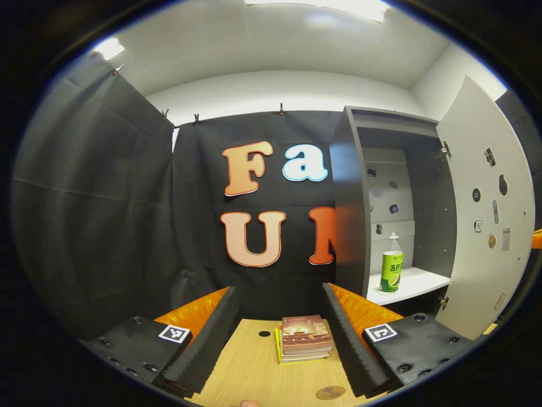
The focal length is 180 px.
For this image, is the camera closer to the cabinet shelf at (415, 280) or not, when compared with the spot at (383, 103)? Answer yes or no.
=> yes
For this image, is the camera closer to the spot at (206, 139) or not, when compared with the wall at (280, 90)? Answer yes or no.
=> yes
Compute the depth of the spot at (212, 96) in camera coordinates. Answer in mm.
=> 1519 mm
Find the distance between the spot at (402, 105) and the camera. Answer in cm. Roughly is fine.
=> 143 cm
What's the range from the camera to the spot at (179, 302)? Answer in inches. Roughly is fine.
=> 28 in
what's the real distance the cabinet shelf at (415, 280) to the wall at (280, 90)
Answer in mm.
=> 1967 mm
